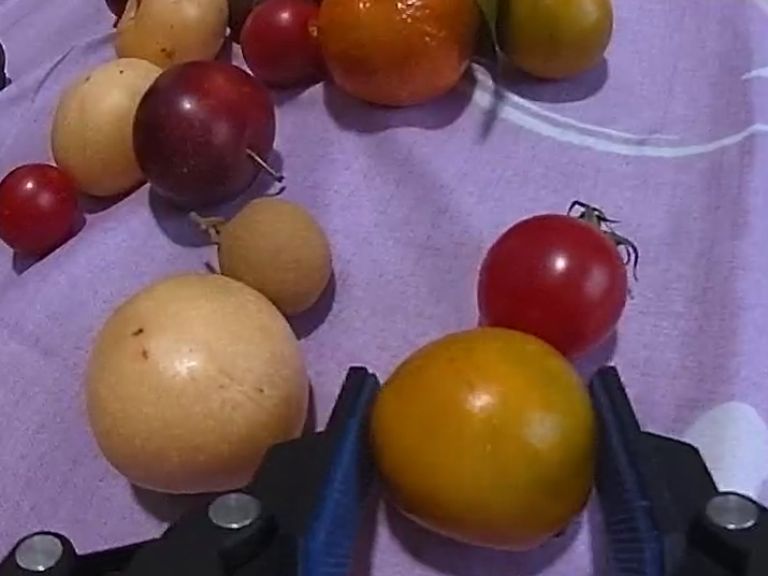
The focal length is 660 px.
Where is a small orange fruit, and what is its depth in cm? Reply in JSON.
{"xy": [396, 23], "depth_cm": 17.1}
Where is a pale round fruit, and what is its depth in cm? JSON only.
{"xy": [194, 382], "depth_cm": 10.5}
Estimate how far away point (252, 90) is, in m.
0.169
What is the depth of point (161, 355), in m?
0.106
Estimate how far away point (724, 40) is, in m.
0.212
